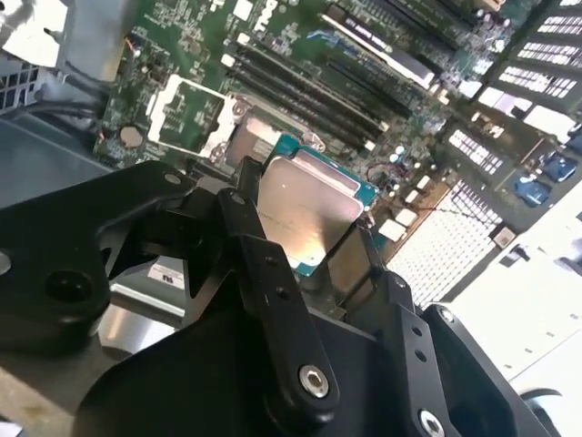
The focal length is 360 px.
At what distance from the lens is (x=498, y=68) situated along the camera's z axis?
30.8 cm

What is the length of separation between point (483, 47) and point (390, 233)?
7.13 inches

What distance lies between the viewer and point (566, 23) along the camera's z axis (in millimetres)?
259

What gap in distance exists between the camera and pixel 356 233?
0.145 meters

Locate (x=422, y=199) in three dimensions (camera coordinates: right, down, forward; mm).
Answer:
(130, -18, 353)

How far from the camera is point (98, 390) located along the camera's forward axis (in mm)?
54

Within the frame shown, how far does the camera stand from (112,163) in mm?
355

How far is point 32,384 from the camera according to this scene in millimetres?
52

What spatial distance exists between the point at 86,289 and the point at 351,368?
0.179 ft

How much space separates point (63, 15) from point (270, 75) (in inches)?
6.07

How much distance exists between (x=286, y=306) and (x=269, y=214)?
72mm

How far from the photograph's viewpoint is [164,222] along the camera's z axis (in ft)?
0.322

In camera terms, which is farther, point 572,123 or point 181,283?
point 181,283

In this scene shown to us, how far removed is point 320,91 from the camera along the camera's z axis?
318 mm

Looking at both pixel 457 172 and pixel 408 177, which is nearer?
pixel 457 172

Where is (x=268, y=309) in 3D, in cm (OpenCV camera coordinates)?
(-0.4, 1.8, 7.2)

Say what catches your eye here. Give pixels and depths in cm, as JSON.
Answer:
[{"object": "cpu", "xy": [305, 214], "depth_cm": 14.4}]

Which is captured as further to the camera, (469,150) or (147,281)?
(469,150)
